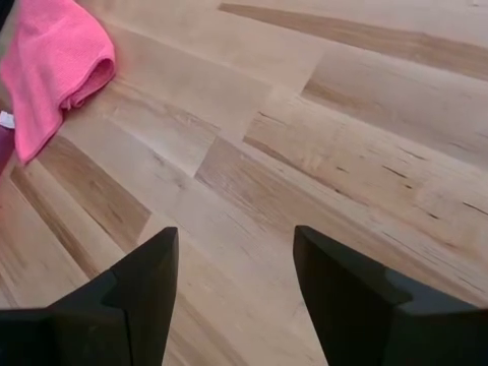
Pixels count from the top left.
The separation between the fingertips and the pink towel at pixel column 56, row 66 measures 33.5 centimetres.
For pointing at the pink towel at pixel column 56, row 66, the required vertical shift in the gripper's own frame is up.
